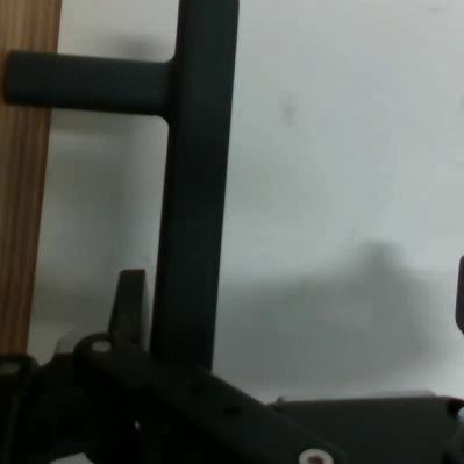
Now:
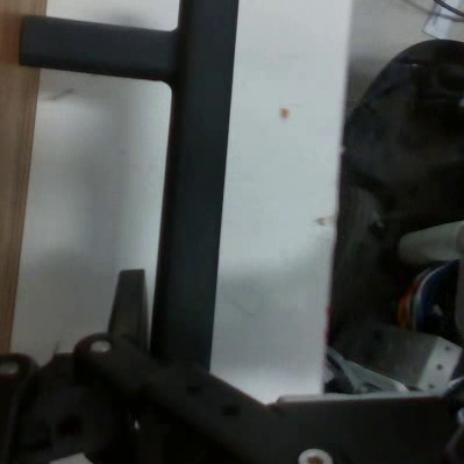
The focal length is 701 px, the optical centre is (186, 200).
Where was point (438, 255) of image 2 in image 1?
out of view
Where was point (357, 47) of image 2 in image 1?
out of view
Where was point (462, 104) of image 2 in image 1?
out of view
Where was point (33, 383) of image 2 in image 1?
on the gripper
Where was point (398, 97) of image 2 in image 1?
out of view
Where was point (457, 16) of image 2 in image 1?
out of view
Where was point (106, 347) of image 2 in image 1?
on the gripper
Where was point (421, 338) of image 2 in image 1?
out of view
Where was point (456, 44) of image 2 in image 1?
out of view
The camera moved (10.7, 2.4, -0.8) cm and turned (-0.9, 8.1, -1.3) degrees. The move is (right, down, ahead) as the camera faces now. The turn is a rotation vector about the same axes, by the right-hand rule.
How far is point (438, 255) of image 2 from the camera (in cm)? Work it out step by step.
Match in image 1: out of view, so can't triangulate
Depth by eye ≈ 61.0 cm
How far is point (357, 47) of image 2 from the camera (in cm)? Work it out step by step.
Match in image 1: out of view, so can't triangulate
Depth by eye ≈ 83.4 cm
